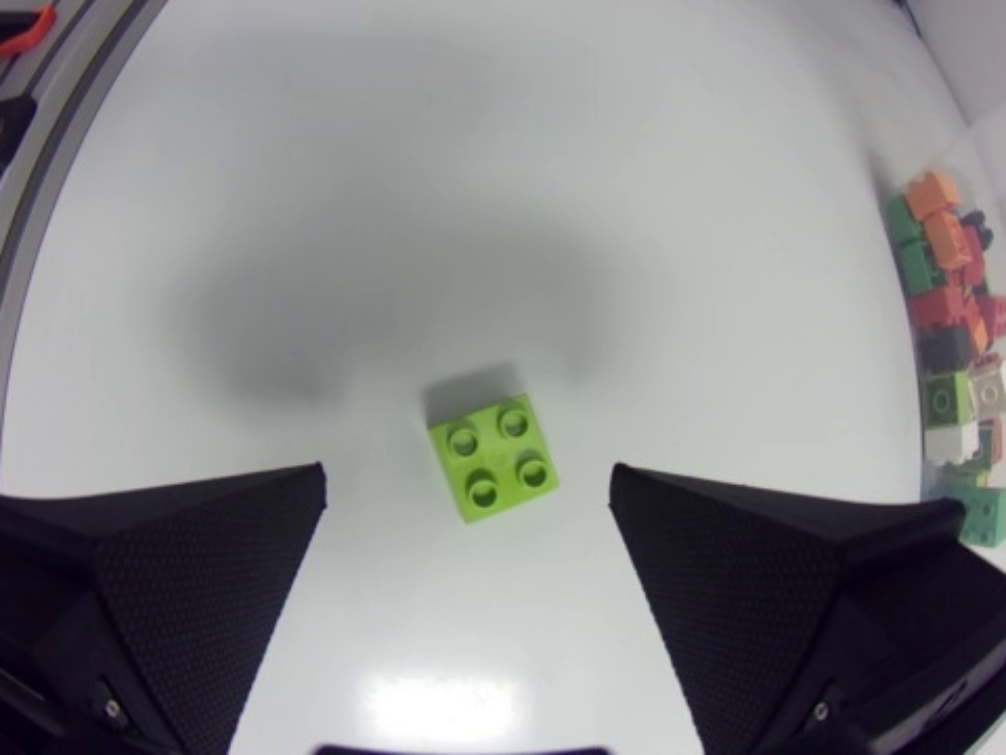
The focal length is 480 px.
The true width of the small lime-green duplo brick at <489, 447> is 3.1cm.
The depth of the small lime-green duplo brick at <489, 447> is 14.2cm.
